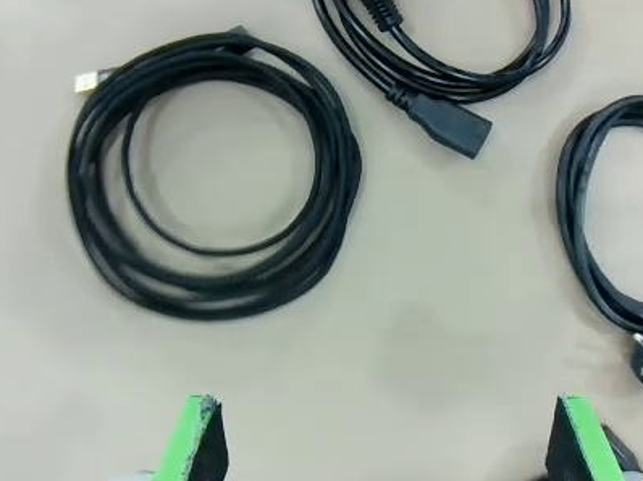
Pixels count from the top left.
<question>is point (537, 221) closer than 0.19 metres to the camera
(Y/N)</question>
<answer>N</answer>
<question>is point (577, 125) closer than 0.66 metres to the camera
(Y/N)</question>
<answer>Y</answer>
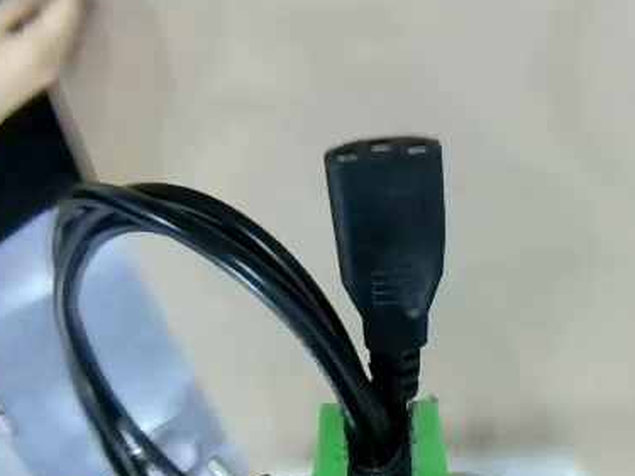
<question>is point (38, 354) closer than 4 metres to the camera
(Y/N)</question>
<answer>Y</answer>
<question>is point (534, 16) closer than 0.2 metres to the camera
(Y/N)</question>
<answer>N</answer>
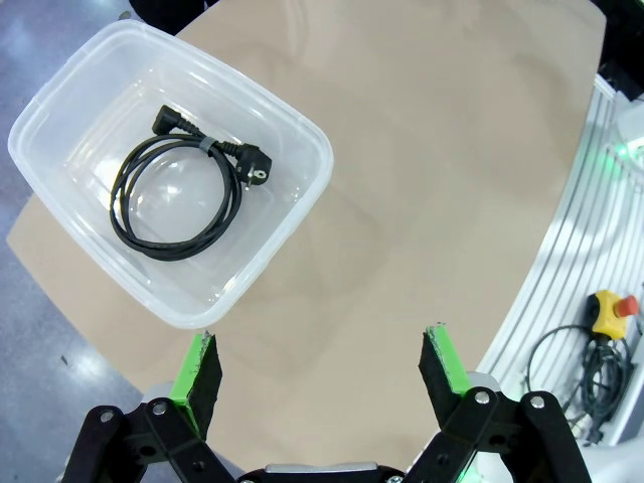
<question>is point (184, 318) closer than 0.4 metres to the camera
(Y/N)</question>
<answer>Y</answer>
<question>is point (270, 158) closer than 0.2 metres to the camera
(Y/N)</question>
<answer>N</answer>
